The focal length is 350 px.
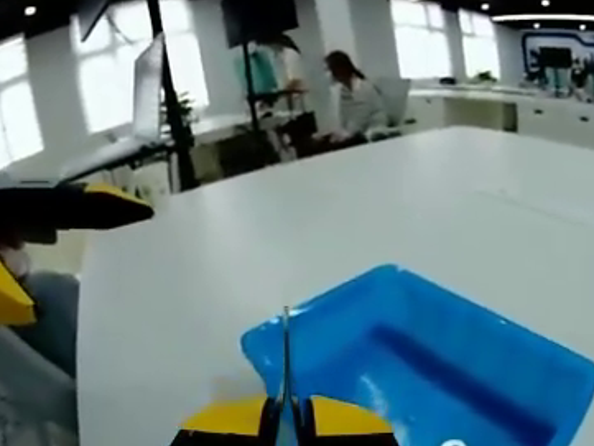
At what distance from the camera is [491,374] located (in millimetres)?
168

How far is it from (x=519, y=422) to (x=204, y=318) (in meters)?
0.260

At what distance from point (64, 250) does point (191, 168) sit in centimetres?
227.1

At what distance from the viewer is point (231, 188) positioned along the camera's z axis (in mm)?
686

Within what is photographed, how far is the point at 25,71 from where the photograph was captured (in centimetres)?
285.3

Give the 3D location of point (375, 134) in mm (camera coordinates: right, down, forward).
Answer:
(496, -556, 2086)

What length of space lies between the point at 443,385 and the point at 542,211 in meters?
0.350

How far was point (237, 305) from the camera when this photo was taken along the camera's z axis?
0.309 m

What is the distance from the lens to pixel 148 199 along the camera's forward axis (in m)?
0.587

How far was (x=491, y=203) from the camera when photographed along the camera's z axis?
448 mm

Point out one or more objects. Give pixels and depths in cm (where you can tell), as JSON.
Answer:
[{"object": "tweezers", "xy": [287, 357]}, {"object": "container", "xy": [543, 384], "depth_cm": 13.6}]

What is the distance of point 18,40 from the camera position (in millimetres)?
2665

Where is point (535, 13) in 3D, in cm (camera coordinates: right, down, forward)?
(435.5, -379.9, 431.2)

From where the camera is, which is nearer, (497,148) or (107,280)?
(107,280)

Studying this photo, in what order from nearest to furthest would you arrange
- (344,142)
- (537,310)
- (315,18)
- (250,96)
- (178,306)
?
(537,310) → (178,306) → (250,96) → (344,142) → (315,18)

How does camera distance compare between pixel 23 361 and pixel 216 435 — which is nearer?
pixel 216 435

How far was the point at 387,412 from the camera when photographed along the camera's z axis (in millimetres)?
179

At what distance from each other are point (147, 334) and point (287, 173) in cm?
51.3
